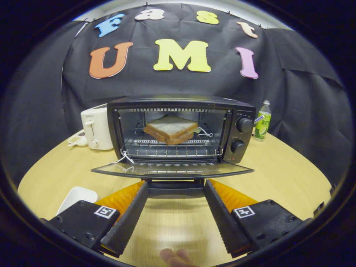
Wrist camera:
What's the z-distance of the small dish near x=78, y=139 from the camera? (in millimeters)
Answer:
Roughly 382 millimetres.
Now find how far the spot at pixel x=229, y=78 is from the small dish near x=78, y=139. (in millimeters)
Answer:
Looks like 885 millimetres.
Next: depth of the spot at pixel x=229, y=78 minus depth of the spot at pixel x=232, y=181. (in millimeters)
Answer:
The spot at pixel x=229, y=78 sits 353 millimetres further back.
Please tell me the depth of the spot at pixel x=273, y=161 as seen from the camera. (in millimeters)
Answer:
Estimated at 303 millimetres.
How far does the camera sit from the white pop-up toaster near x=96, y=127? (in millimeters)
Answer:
Approximately 311 millimetres.
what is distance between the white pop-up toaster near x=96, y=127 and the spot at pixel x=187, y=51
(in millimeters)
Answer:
~678 millimetres
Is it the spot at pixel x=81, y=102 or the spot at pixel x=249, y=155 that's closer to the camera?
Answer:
The closer one is the spot at pixel x=249, y=155.
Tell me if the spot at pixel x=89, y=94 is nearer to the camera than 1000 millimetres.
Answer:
yes
